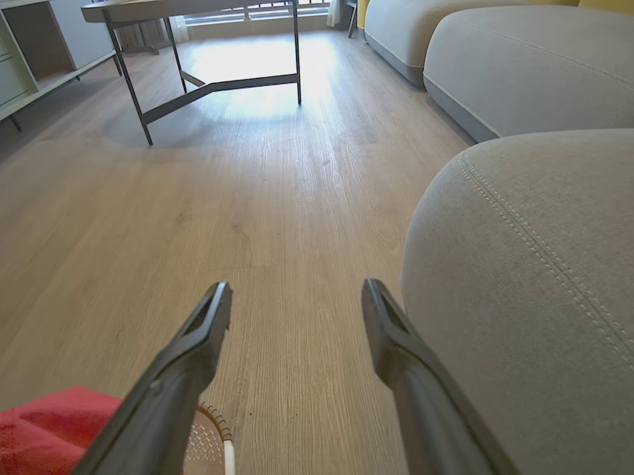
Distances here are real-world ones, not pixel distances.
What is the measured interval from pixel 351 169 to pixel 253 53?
180.4 cm

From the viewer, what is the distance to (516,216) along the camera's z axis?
0.292 metres

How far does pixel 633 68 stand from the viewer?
1.964 ft

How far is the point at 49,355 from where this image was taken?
577 mm

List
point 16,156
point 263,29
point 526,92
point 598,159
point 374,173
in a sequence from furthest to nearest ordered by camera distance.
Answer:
point 263,29, point 16,156, point 374,173, point 526,92, point 598,159

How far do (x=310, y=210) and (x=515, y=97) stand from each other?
59.9 cm

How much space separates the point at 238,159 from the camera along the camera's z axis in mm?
1146

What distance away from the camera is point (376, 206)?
2.952 feet

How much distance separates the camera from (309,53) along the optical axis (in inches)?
89.53

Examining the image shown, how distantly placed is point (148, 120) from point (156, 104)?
51.3cm

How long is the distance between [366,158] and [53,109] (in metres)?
1.787

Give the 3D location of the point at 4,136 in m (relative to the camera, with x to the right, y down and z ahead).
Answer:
(-1.508, -0.488, 1.428)

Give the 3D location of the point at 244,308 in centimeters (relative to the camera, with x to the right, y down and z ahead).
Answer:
(-14.8, 14.3, 65.1)

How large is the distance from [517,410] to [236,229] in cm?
71.4

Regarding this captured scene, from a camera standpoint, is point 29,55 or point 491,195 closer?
point 491,195

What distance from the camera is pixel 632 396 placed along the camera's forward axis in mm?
177

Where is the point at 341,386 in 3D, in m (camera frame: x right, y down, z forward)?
(0.038, 0.239, 0.529)

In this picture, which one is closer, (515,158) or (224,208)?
(515,158)

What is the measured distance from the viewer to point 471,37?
106.1 cm

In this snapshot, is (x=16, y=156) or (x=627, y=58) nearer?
(x=627, y=58)

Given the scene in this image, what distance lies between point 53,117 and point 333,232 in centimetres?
173.9

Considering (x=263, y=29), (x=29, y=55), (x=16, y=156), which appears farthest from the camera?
(x=263, y=29)

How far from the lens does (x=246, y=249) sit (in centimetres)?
78.7
